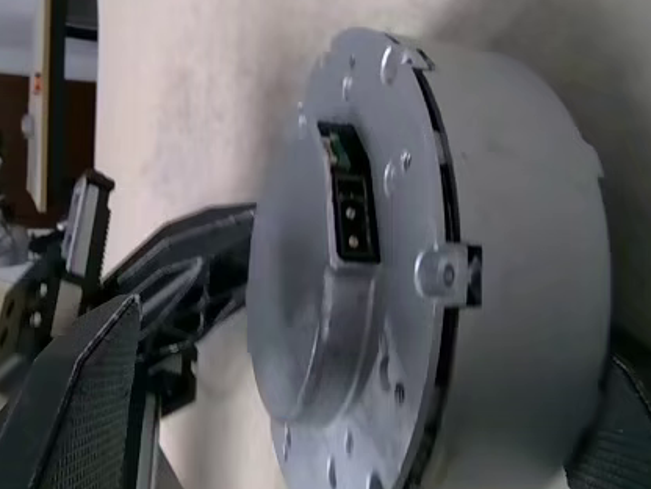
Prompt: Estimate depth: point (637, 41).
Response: 9.3 cm.

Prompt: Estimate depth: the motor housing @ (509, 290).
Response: 8.1 cm.

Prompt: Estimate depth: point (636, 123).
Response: 9.3 cm.

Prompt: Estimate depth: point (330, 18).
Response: 17.8 cm.

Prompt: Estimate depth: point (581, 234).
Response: 8.3 cm.

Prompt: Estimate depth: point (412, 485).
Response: 8.4 cm.

